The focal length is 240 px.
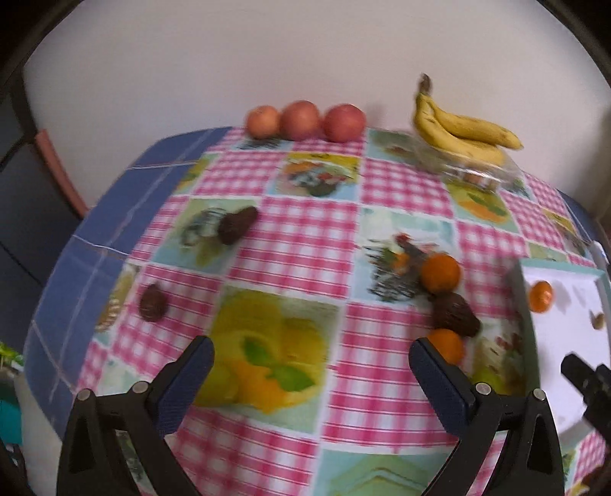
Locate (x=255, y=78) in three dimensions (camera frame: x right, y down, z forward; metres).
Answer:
(-0.115, -0.403, 0.367)

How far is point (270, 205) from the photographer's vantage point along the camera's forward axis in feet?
0.940

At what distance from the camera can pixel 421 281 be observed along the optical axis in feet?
0.713

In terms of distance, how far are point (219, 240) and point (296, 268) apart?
0.340ft

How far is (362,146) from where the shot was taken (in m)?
0.367

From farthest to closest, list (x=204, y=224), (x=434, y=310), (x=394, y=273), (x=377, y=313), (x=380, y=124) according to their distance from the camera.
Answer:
(x=380, y=124), (x=204, y=224), (x=394, y=273), (x=377, y=313), (x=434, y=310)

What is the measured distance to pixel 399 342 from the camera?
187mm

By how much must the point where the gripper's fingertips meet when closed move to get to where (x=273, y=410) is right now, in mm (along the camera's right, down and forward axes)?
(-28, 80, 32)

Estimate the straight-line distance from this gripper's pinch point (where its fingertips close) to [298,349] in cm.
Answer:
7.0

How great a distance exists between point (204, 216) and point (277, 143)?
0.207 m

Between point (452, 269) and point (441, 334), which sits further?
point (452, 269)

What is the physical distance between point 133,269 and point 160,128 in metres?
0.502

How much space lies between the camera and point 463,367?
165mm

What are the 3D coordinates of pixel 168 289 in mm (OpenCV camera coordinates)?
(-159, 24, 230)

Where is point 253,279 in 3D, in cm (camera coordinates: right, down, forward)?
(-5.6, 1.2, 23.0)

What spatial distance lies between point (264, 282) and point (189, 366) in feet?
0.493

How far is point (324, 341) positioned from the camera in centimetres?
19.3

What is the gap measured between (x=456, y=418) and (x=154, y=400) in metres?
0.104

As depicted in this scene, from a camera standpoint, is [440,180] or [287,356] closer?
[287,356]

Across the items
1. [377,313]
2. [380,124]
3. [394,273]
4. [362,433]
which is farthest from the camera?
[380,124]

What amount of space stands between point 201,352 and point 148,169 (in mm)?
522

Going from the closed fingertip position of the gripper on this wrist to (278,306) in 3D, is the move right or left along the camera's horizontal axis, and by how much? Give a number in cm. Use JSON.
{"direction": "left", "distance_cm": 2.8}

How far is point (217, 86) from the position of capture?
1.267 feet

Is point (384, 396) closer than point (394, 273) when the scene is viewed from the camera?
Yes

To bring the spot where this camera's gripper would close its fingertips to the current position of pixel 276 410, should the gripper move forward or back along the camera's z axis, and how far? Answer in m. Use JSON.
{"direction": "forward", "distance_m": 0.032}

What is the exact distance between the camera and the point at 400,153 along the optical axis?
1.148 ft

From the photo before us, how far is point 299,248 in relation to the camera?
248 mm
